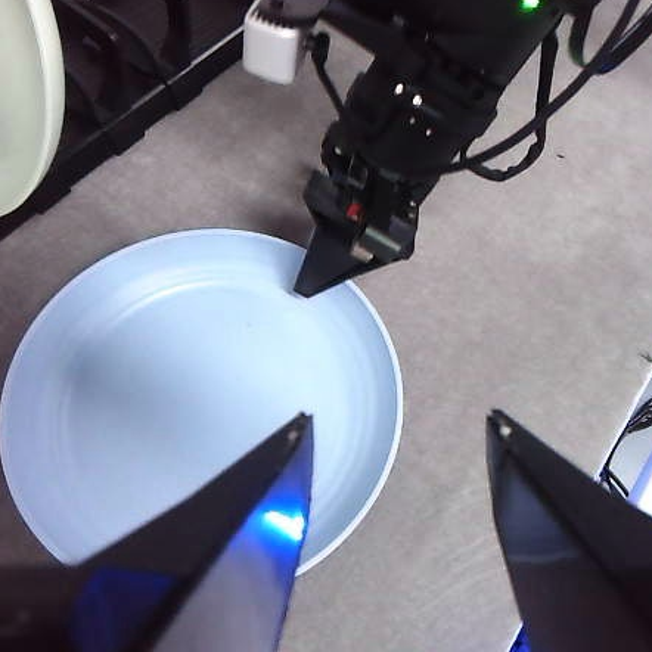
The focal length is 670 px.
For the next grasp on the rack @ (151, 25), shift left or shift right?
left
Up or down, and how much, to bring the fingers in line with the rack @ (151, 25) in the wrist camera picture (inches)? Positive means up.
3.4
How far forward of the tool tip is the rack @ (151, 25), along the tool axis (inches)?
15.8
